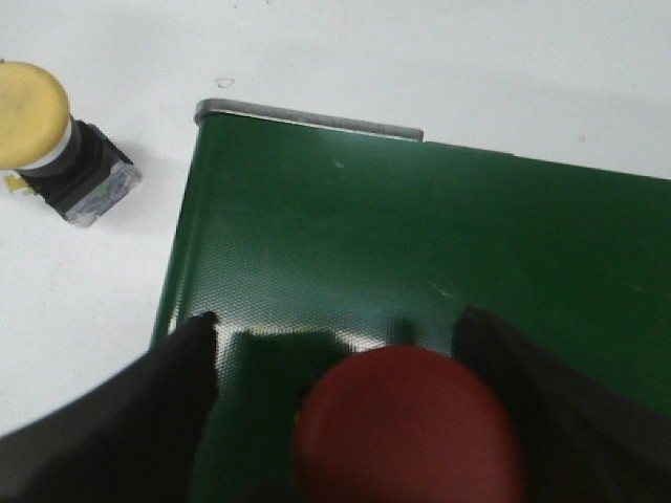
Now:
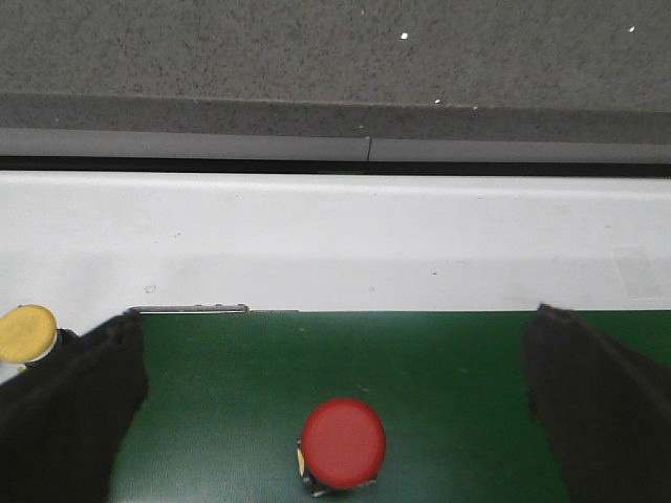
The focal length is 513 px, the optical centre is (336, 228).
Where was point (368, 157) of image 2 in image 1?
out of view
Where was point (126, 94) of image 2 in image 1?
out of view
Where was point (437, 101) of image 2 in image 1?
out of view
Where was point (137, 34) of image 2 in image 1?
out of view
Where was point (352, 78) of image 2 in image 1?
out of view
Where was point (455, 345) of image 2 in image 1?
out of view
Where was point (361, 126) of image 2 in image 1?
out of view
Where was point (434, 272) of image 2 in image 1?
out of view
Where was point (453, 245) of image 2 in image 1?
out of view
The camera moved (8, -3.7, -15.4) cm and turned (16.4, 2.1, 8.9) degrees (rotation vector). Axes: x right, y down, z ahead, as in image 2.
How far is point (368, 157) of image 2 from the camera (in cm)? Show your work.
In image 1: out of view, so can't triangulate
Depth by eye: about 47.6 cm
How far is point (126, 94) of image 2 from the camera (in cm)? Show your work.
In image 1: out of view, so can't triangulate
Depth by eye: about 39.4 cm
